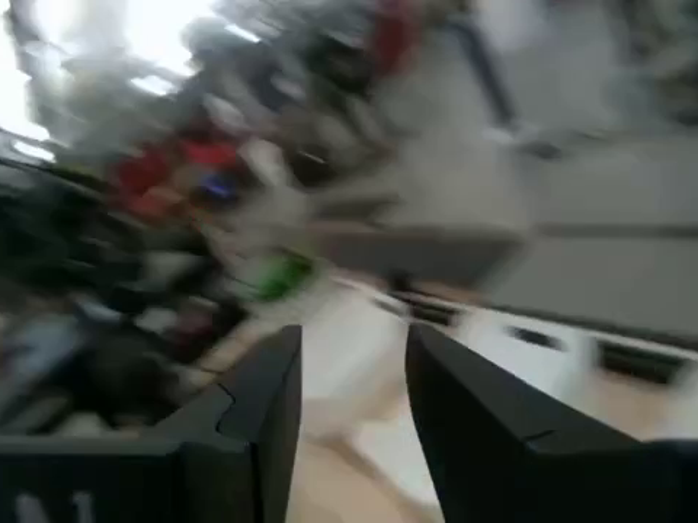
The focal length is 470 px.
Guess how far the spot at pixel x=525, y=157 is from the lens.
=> 2.90 m
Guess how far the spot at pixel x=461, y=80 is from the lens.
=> 3.17 m
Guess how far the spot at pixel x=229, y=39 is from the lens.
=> 3.10 m
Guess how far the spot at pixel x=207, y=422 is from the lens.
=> 0.06 m
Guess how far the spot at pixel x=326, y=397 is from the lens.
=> 0.62 m
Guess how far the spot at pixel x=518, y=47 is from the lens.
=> 2.89 m
